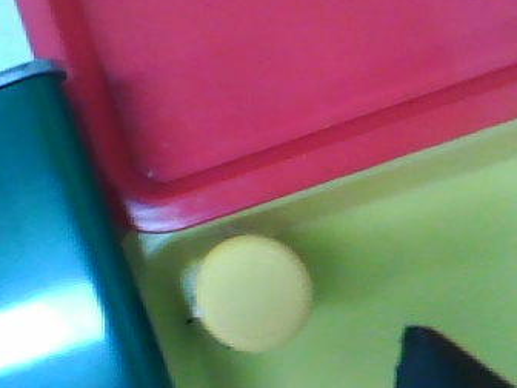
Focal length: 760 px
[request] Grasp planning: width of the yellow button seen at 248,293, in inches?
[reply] I'd put it at 1.5 inches.
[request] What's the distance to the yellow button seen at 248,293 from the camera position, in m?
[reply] Approximately 0.242 metres.
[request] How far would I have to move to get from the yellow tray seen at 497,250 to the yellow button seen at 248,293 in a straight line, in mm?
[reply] Somewhere around 128 millimetres.
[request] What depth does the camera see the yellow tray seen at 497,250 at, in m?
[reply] The camera is 0.310 metres from the yellow tray seen at 497,250.
